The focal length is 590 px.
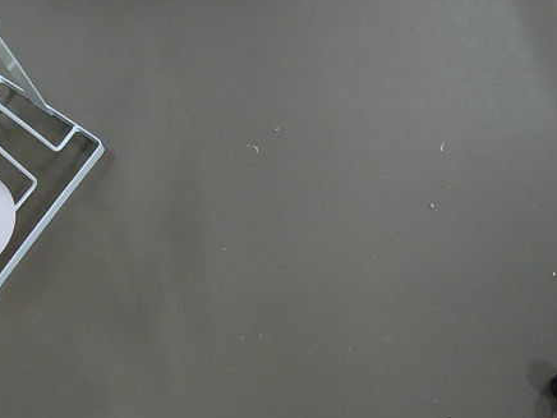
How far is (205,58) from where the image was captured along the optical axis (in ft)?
1.734

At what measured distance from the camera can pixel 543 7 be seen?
0.580 m

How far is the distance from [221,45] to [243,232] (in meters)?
0.172

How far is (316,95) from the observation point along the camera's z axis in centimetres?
53.1

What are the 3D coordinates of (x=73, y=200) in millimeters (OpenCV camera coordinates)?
(-168, -7, 483)

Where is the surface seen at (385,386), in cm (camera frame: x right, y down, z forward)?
(8.5, 14.1, 47.2)

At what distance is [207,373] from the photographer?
460 millimetres

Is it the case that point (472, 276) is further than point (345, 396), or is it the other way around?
point (472, 276)

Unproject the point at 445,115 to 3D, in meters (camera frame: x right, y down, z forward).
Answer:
(0.149, -0.083, 0.540)

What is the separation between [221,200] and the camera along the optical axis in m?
0.497

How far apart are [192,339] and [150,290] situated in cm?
5.1

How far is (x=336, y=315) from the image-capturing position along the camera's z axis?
48.3 centimetres

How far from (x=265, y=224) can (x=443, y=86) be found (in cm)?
20.9

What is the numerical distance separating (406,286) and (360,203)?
7.9 cm

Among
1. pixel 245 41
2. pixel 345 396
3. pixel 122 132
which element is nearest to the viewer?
pixel 345 396

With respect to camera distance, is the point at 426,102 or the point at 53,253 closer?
the point at 53,253

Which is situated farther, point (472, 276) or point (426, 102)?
point (426, 102)

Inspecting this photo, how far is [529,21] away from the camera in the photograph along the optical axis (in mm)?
574

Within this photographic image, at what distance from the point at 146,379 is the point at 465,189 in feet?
1.020

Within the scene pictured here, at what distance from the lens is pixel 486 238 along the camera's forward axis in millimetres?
514

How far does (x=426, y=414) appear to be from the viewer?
471mm

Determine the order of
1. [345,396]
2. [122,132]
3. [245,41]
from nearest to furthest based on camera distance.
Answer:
[345,396] → [122,132] → [245,41]

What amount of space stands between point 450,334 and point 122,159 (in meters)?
0.308
